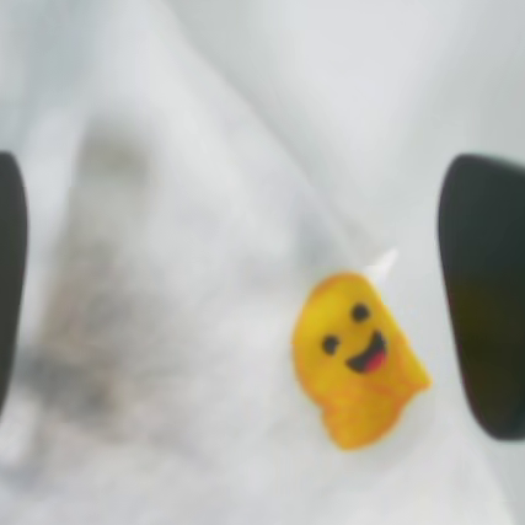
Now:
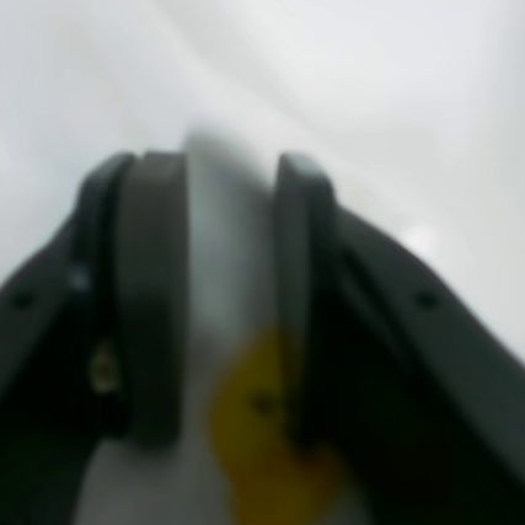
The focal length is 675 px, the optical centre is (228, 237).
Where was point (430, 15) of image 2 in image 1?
[388, 132]
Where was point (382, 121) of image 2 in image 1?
[350, 192]
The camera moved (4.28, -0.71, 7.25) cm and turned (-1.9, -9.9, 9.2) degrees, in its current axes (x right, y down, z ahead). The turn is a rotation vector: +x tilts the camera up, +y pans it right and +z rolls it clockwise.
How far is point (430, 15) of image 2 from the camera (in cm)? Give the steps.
Same point in image 1: (388, 132)
Lens distortion: small
With the camera's turn undone = (388, 132) rotated by (1.9, 9.9, -9.2) degrees = (496, 67)
Parallax in x = 496 - 430 = 66 px
Pixels from centre = 496 - 228 = 268 px
Depth = (focal length * move right - pixels from centre * move ahead) / parallax = (675 * 4.28 - 268 * 7.25) / 66 = (2889 - 1943) / 66 = 946 / 66 = 14.3 cm
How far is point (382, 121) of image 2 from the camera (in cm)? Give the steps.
Same point in image 1: (350, 192)
Lens distortion: small
With the camera's turn undone = (350, 192) rotated by (1.9, 9.9, -9.2) degrees = (464, 137)
Parallax in x = 464 - 382 = 82 px
Pixels from centre = 464 - 228 = 236 px
Depth = (focal length * move right - pixels from centre * move ahead) / parallax = (675 * 4.28 - 236 * 7.25) / 82 = (2889 - 1711) / 82 = 1178 / 82 = 14.4 cm
